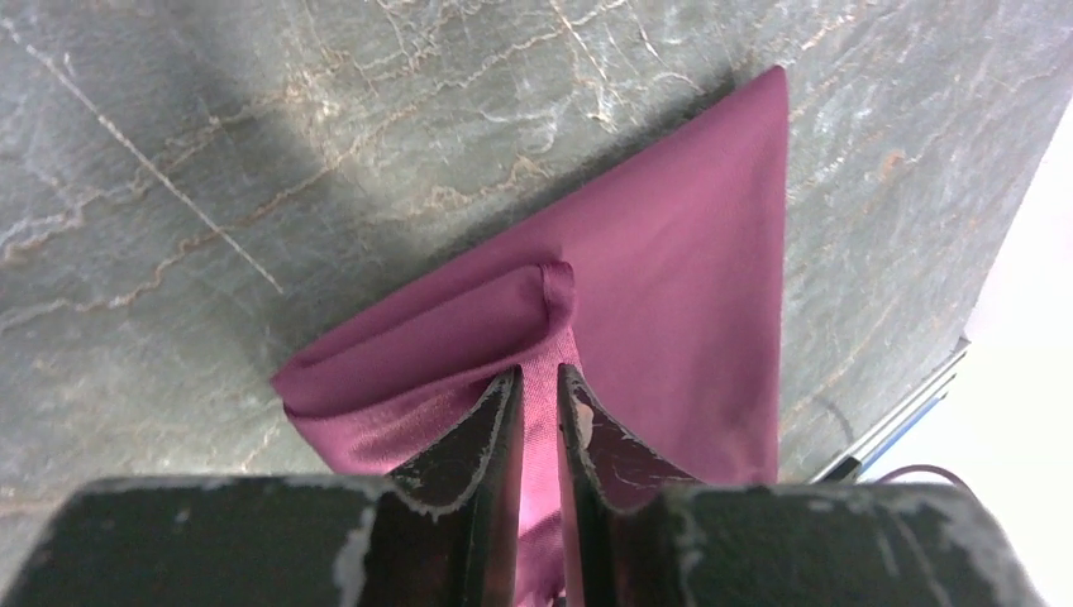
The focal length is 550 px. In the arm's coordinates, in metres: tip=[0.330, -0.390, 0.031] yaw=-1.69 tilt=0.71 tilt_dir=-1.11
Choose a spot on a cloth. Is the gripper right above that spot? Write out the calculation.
Cloth: at (624, 287)
Going straight down, the gripper lands at: (499, 341)
Error right in the picture: about 0.044 m
Error up in the picture: about 0.007 m
Picture right, in the arm's axes = (cos(yaw), sin(yaw)) = (cos(-1.69), sin(-1.69)) = (-0.119, -0.993)
Picture up, in the arm's axes = (-sin(yaw), cos(yaw)) = (0.993, -0.119)
Move = error right * picture right + error up * picture up = 0.044 * (-0.119, -0.993) + 0.007 * (0.993, -0.119) = (0.002, -0.045) m
Target = tip + move = (0.330, -0.390) + (0.002, -0.045) = (0.332, -0.435) m
Length of the move = sqrt(0.002^2 + (-0.045)^2) = 0.045 m
Lined up (within 0.02 m)? 0.045 >= 0.02, so no
